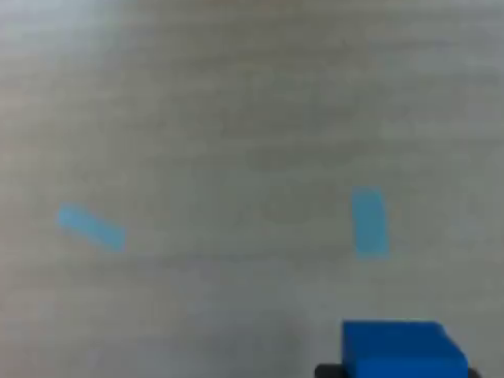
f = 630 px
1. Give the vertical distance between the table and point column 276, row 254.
About 0.0 cm.
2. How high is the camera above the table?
About 20.0 cm.
